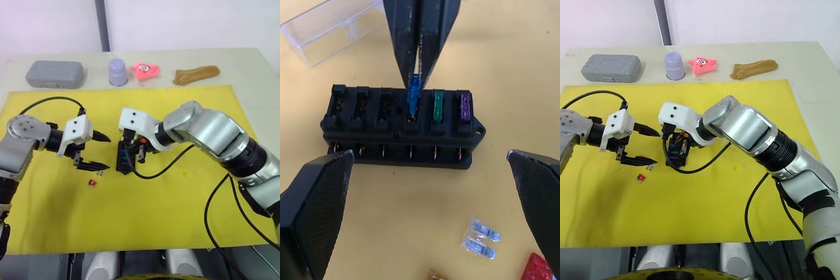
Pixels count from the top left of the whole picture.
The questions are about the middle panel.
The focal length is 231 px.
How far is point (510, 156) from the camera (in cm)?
9.9
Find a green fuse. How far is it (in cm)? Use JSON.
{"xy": [437, 106], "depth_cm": 13.1}
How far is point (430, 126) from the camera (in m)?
0.129
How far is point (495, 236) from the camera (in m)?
0.125
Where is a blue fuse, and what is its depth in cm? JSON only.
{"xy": [413, 99], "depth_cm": 12.5}
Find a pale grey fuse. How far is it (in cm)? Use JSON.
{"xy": [479, 238], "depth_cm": 12.5}
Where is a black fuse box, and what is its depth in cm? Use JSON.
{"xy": [397, 132], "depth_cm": 13.0}
